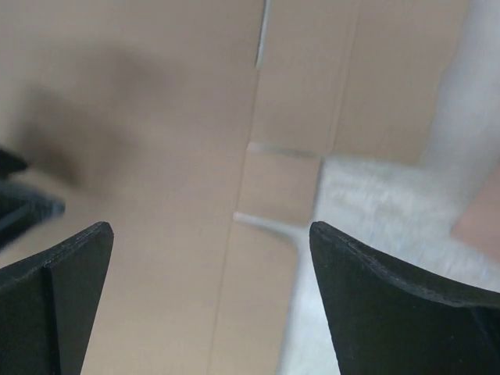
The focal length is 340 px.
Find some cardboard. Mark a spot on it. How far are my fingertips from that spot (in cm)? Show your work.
Where the fingertips would meet: at (209, 227), depth ≈ 15.0 cm
Cardboard: at (359, 54), depth ≈ 24.8 cm
Forward = object depth − fingertip depth = 24.8 − 15.0 = 9.8 cm
Right of the fingertips ≈ 10.9 cm
Down from the fingertips ≈ -11.8 cm
Distance = √(forward² + right² + down²) = √(9.8² + 10.9² + (-11.8)²) = 18.8 cm
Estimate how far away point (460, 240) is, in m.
0.254
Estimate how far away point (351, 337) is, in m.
0.106
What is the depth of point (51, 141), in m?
0.304
